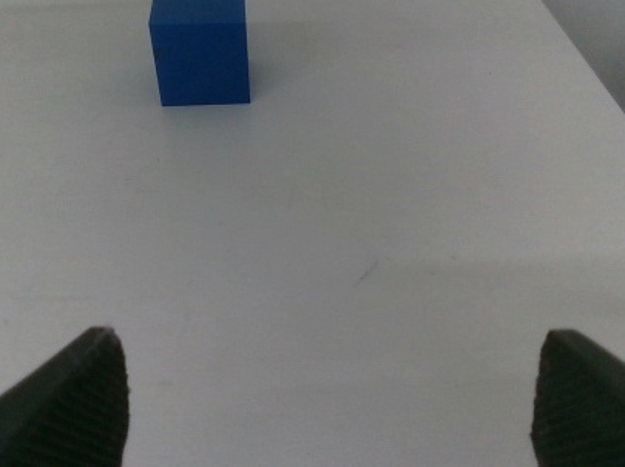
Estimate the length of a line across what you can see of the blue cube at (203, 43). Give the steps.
True span ≈ 5.0 cm
Opposite edges: (152, 45), (246, 42)
Span in the image = sqrt((246 - 152)^2 + (45 - 42)^2) = 94 px
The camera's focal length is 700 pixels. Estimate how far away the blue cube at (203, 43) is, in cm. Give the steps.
Distance from the camera = focal length * true span / span in the image = 700 * 5.0 / 94 = 37.2 cm
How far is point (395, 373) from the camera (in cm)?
25.3
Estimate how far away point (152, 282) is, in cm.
28.9
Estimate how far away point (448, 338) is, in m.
0.27
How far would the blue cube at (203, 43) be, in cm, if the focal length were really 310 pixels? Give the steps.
Distance from the camera = focal length * true span / span in the image = 310 * 5.0 / 94 = 16.5 cm
